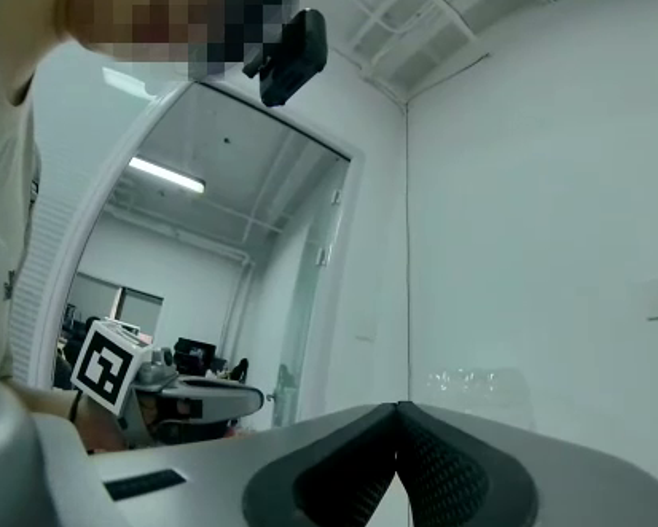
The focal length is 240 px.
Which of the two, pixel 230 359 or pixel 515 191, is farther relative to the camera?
pixel 230 359

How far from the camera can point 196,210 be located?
13.422 feet

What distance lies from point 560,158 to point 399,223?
75.2cm

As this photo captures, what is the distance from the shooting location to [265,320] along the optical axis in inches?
125.90

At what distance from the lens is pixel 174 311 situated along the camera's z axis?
3.787 metres

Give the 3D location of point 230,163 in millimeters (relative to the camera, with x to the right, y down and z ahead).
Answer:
(-1418, -1394, 3355)

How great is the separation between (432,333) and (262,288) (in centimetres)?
358.8

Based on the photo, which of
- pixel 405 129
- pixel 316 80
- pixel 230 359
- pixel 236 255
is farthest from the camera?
pixel 236 255

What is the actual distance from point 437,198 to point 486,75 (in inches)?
31.59

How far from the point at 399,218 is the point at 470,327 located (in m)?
0.689

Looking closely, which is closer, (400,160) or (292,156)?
(400,160)

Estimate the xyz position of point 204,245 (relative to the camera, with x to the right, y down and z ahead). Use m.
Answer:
(-2.174, -0.321, 4.231)

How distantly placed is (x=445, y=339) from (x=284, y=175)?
2948mm

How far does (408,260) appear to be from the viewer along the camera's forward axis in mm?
994

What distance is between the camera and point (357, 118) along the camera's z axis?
4.511 feet

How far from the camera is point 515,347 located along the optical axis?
483mm

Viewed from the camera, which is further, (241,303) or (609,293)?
(241,303)

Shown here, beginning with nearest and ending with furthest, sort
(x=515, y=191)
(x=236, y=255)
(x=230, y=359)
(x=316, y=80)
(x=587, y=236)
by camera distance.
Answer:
(x=587, y=236)
(x=515, y=191)
(x=316, y=80)
(x=230, y=359)
(x=236, y=255)

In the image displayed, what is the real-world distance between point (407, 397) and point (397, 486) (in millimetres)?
340

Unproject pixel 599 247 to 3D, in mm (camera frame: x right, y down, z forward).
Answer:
(640, -59, 353)

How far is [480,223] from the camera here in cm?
72.2

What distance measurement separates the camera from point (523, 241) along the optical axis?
0.558 metres

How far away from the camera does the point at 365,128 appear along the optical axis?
1.378 m
